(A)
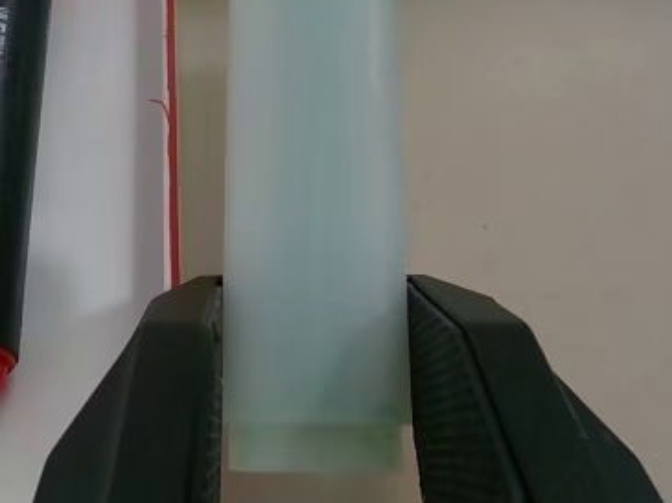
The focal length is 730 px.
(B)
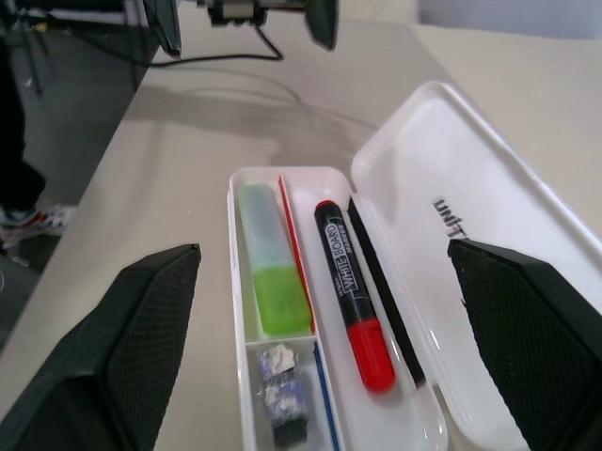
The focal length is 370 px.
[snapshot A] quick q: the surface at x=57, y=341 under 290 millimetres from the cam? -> yep
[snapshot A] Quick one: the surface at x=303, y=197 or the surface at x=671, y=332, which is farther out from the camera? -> the surface at x=671, y=332
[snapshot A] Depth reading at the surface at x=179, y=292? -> 102 millimetres
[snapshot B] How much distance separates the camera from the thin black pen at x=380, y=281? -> 221 millimetres
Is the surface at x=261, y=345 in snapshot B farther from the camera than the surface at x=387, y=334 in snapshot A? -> yep
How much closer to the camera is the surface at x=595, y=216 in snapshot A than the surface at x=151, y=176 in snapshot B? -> 147 millimetres
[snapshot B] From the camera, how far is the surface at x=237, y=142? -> 325 millimetres
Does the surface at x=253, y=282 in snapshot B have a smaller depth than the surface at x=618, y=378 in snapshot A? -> nope
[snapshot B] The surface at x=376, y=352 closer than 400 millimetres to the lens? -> yep
